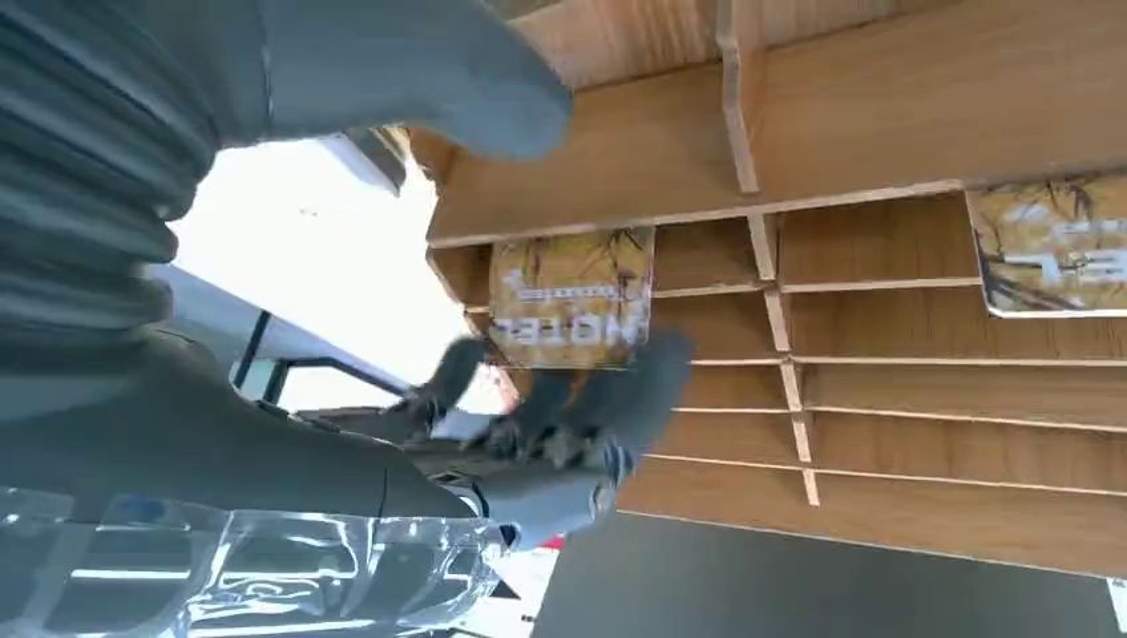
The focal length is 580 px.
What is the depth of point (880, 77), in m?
0.129
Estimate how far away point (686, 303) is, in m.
0.178
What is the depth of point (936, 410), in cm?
15.8
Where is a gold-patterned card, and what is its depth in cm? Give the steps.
Pixel: (569, 282)
Edges: (571, 235), (571, 367)
Apparent size = 367 - 235 = 132 px
Actual size ≈ 3.5 cm
Depth = focal length × actual size / apparent size = 580 × 3.5 / 132 = 15.4 cm
